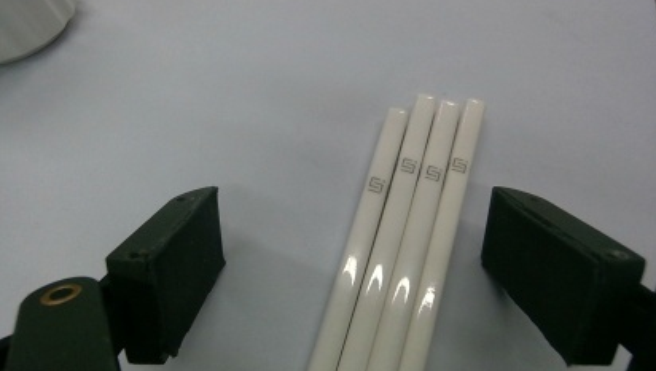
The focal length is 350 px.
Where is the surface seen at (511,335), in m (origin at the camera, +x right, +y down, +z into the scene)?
(0.049, 0.040, 0.093)

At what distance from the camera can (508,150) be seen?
0.397ft

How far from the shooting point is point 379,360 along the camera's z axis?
0.08m

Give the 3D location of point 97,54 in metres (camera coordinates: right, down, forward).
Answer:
(-0.095, -0.054, 0.141)

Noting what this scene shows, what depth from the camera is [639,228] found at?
108mm

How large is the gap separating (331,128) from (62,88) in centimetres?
10.6

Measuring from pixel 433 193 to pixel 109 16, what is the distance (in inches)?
6.23

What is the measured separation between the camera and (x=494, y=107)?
0.13 meters

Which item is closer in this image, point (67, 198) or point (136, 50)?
point (67, 198)

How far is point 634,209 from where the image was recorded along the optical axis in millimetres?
111

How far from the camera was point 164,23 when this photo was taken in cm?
15.0

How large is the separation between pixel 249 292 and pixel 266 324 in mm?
10

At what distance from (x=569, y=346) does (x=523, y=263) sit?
1.7 cm

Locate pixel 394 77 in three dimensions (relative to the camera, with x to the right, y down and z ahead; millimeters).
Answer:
(26, -43, 136)

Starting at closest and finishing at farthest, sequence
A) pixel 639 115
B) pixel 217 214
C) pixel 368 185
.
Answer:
1. pixel 217 214
2. pixel 368 185
3. pixel 639 115

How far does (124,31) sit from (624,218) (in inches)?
7.92

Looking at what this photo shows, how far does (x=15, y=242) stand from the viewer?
0.10 meters

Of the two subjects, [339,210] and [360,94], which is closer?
[339,210]

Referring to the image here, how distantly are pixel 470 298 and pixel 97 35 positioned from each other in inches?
6.91

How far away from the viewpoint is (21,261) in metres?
0.10

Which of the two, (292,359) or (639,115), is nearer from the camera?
(292,359)

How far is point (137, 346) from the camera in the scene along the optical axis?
0.197 ft

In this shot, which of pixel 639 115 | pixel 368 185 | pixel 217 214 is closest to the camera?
pixel 217 214
